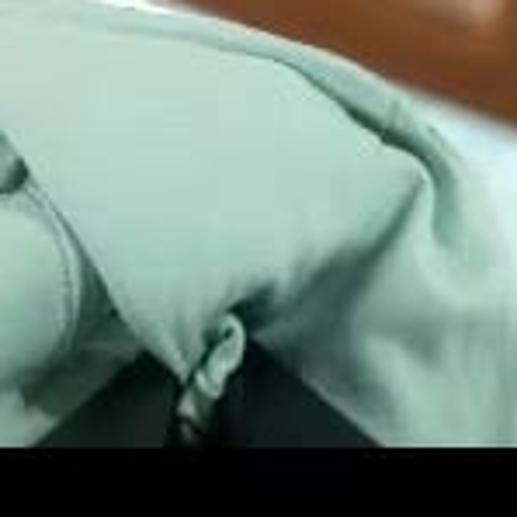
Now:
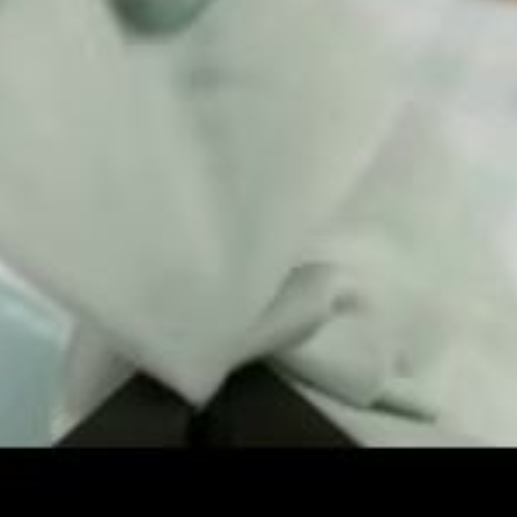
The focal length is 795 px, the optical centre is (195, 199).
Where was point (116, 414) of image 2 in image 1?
on the gripper
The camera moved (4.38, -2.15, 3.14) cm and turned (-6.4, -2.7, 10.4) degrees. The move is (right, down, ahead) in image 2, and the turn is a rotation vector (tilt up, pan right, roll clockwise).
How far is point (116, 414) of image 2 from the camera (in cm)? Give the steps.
Match in image 1: it moves with the camera, so can't triangulate
Depth ≈ 14.5 cm
